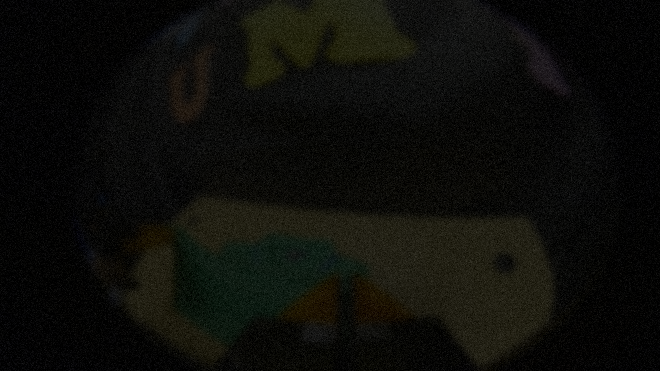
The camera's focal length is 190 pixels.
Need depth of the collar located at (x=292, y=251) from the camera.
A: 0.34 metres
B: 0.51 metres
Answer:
A
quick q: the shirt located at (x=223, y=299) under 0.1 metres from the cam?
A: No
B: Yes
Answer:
A
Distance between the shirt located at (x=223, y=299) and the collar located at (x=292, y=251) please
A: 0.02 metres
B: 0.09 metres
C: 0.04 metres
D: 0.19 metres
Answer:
D
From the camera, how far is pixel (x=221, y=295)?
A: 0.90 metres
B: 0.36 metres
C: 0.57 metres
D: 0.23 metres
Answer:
D
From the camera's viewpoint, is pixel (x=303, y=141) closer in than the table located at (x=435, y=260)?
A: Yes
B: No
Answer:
B
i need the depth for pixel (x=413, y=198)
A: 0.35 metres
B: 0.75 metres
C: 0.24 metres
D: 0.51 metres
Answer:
A
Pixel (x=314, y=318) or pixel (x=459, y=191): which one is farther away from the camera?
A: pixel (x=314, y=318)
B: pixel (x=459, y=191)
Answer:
B
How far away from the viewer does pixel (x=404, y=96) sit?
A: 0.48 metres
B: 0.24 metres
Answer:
B
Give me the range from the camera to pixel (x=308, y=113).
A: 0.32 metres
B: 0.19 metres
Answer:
A
